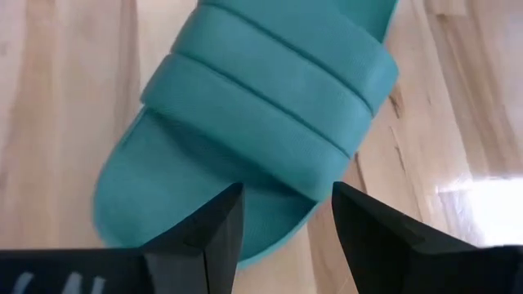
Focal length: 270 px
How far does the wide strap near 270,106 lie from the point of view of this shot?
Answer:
roughly 0.117m
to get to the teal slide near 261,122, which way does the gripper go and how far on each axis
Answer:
left: 0.013m; up: 0.025m; forward: 0.017m
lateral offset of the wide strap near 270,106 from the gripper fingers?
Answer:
left: 0.009m
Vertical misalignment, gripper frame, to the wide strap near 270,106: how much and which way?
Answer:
up: 0.031m
